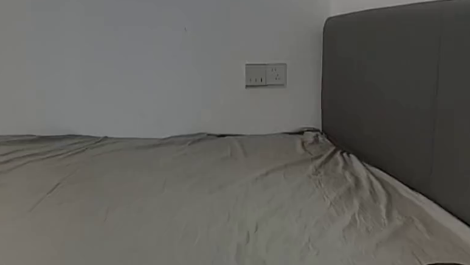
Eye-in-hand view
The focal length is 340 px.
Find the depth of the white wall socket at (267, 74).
It's 141.9 cm away.
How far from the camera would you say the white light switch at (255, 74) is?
Roughly 141.4 cm.
